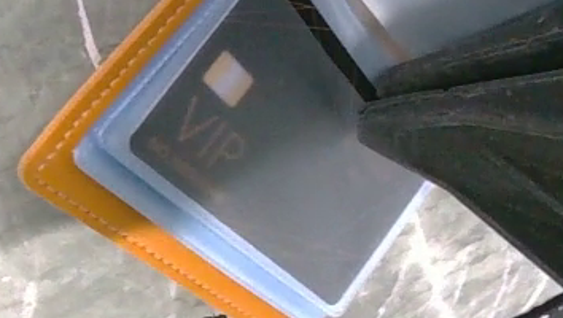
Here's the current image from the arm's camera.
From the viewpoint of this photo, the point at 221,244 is 7.0 in away.
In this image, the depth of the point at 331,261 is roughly 7.8 in.
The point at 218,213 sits 6.9 in from the camera.
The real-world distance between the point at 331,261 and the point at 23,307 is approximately 3.2 in.
